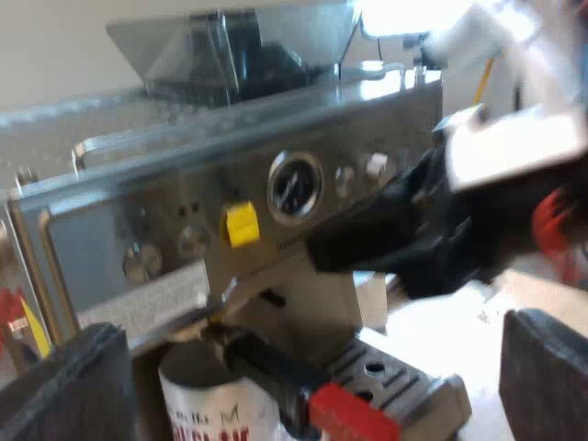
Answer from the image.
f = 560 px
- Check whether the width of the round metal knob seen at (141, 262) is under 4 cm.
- yes
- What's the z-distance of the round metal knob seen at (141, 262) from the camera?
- 27.2 cm
